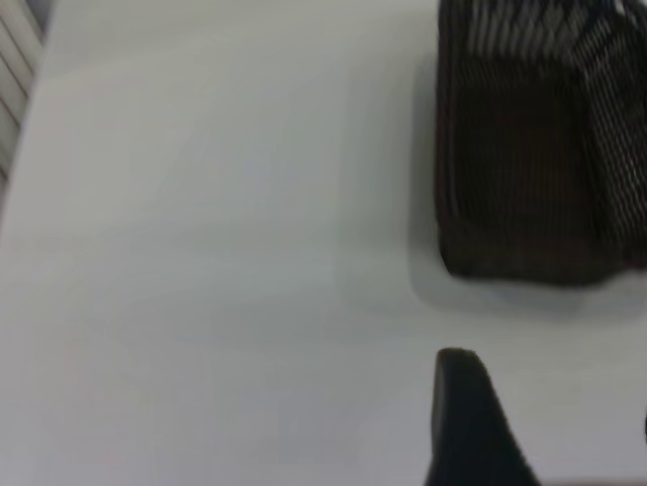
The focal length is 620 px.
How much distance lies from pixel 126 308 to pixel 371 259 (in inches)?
8.72

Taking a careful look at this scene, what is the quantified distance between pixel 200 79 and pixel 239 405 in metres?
0.365

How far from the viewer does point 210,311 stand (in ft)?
1.784

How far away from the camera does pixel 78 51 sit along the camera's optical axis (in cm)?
70.1

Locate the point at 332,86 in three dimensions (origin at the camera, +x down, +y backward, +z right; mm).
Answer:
(-178, -675, 2)

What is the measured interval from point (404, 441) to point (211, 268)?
22.7 centimetres

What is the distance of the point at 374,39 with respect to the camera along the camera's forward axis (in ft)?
2.327

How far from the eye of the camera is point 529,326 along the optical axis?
1.758 feet

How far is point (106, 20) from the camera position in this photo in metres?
0.726

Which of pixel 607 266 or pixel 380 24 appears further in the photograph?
pixel 380 24

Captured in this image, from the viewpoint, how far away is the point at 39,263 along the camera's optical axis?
0.568 meters

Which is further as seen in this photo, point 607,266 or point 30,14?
point 30,14

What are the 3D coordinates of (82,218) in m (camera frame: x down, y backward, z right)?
(-0.031, -0.592, -0.235)

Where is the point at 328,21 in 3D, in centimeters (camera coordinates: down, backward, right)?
(-26.6, -72.5, -0.3)

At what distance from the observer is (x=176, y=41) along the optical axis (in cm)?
70.9

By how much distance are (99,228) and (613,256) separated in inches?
17.46

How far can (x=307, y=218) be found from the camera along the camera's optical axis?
591 mm

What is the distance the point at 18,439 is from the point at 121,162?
10.82 inches

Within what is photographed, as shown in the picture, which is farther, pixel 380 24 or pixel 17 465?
pixel 380 24

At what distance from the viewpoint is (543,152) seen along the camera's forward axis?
62.0cm

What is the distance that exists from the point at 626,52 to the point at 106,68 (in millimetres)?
532
